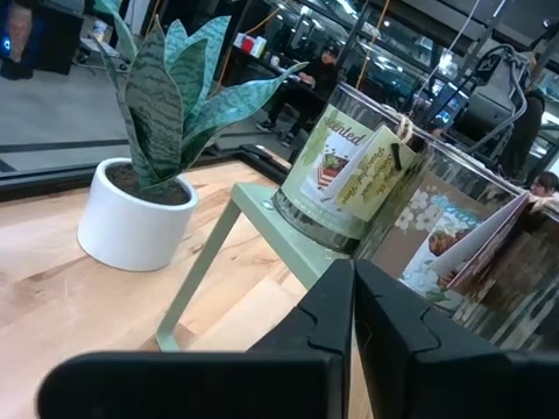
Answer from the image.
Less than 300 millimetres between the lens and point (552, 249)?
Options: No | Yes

Yes

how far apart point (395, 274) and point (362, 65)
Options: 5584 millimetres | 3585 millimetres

3585 millimetres

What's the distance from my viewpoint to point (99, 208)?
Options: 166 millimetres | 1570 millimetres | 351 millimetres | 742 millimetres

351 millimetres

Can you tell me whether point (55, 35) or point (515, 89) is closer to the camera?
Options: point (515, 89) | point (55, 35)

point (515, 89)

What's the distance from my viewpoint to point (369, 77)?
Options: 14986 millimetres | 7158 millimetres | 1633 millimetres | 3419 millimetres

3419 millimetres

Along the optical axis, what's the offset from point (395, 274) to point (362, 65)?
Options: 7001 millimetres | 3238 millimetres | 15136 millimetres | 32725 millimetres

3238 millimetres

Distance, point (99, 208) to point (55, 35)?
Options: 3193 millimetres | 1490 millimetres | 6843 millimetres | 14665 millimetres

3193 millimetres

